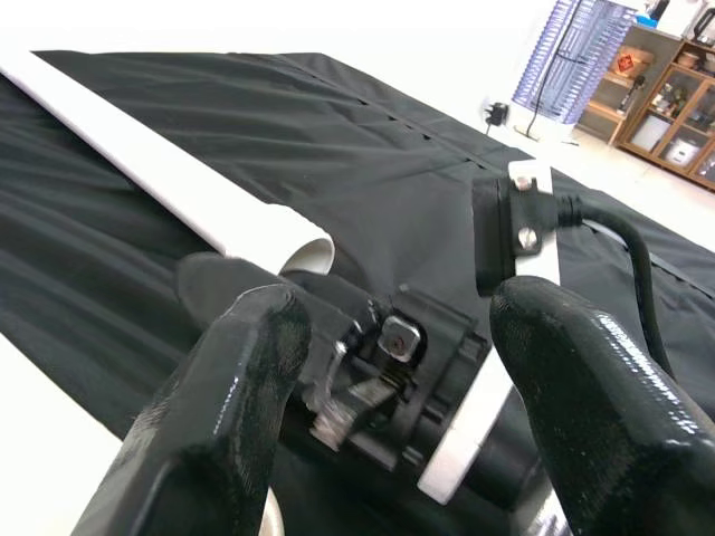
(1) How far from the camera would you say the surface at (216, 56) is? Use a full sentence.
Solution: The camera sees the surface at (216, 56) at a depth of 22.1 inches.
(2) For my depth test, please say which of the surface at (578, 399) and the surface at (670, 292) is the farther object. Use a full sentence.
Solution: Between the surface at (578, 399) and the surface at (670, 292), the one lying at greater depth is the surface at (670, 292).
(3) How far is the surface at (95, 121) from me, looking through this camera? Use a full sentence.
Solution: Measured from the camera, the surface at (95, 121) is 12.6 inches away.
(4) Depth check: is the surface at (36, 60) in front of the surface at (29, 409) from the camera's point of view?
Solution: nope
